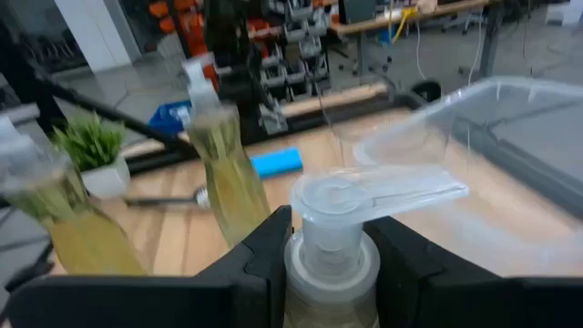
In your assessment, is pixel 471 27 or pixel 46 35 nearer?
pixel 471 27

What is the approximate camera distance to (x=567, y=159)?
1.165 ft

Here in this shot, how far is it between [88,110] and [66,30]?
604.2cm

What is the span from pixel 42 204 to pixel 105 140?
30.4 cm

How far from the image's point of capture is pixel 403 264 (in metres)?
0.07

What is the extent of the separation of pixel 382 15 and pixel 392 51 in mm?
1695

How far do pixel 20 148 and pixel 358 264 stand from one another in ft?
1.06

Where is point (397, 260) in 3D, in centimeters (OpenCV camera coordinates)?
(2.5, 2.3, 7.0)

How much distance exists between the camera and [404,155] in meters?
0.37

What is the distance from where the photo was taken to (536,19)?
12.618 feet

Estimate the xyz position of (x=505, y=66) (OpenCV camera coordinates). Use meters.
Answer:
(2.125, -0.985, 2.898)

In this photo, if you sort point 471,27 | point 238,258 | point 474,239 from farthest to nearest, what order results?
point 471,27 → point 474,239 → point 238,258

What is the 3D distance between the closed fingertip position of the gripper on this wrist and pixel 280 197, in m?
0.39

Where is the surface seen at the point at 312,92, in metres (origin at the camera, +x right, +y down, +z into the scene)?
(0.160, -0.573, 2.333)

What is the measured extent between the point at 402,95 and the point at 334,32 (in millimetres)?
1684

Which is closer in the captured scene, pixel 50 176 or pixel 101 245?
pixel 50 176

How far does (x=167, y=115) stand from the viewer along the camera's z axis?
2.42 m

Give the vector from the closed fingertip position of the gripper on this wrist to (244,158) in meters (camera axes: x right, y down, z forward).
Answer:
(-0.069, -0.025, 0.248)

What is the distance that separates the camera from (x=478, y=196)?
0.41 metres

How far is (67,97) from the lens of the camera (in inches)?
21.29

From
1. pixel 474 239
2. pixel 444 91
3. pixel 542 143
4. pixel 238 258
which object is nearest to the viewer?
pixel 238 258

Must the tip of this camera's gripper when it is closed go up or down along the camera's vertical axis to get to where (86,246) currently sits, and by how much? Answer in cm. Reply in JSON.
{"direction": "down", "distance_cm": 6.8}

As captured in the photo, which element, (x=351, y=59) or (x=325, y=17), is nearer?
(x=325, y=17)

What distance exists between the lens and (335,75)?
3576 millimetres

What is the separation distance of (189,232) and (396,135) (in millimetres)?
339

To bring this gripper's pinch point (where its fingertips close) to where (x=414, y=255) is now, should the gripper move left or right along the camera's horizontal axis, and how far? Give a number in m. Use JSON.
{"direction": "right", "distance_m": 0.017}

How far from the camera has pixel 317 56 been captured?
2185 millimetres
